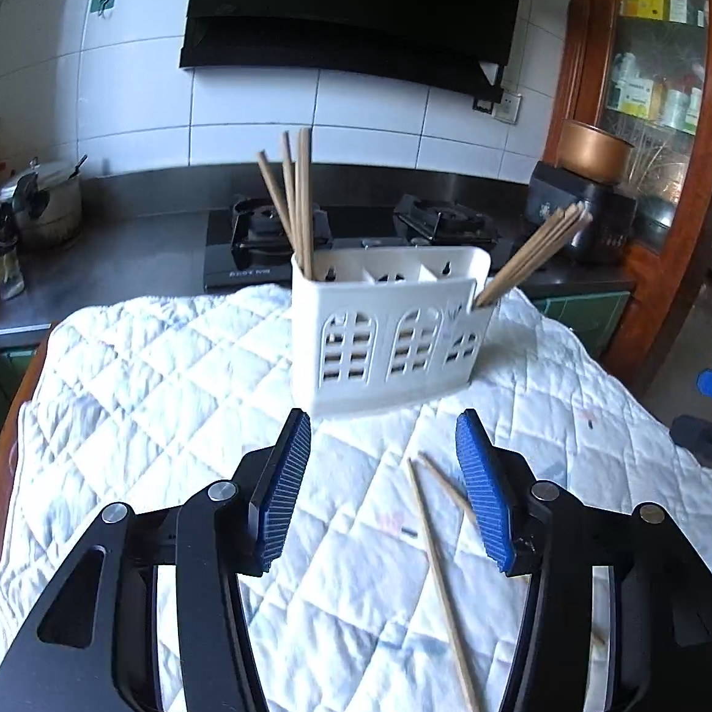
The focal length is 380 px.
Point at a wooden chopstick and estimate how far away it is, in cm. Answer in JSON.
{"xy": [420, 503], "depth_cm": 27.7}
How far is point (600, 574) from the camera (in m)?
0.225
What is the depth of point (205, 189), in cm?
86.8
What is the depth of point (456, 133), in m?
1.069
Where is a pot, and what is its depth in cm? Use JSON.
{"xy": [590, 152], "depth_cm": 82.2}
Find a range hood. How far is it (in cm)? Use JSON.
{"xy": [416, 3], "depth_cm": 71.3}
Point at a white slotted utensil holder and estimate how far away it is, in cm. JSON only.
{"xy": [389, 334], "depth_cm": 31.5}
